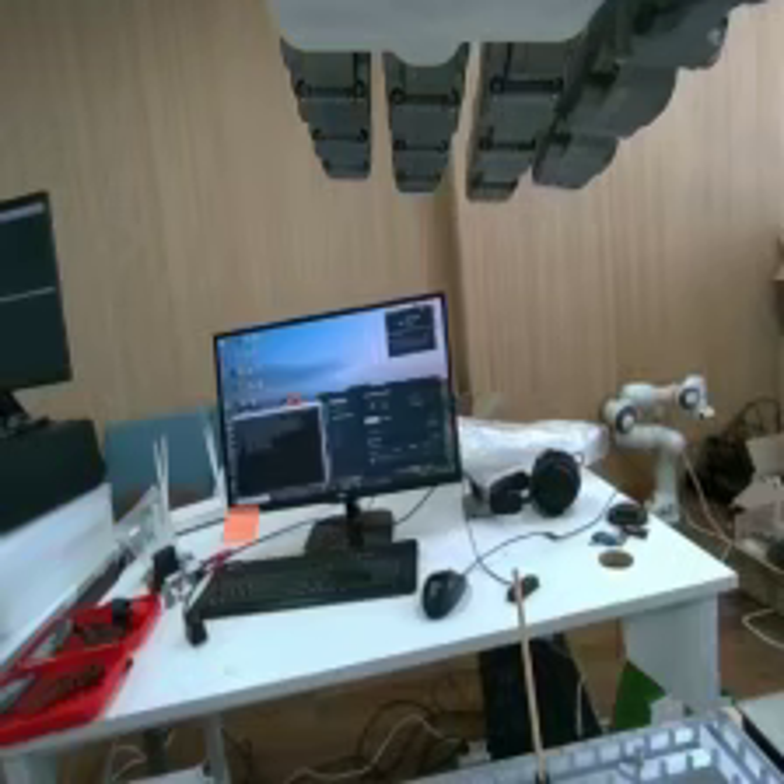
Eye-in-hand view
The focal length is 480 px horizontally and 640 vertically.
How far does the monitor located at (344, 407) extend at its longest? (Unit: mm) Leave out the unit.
537
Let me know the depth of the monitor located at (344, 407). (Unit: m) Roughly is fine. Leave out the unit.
1.09
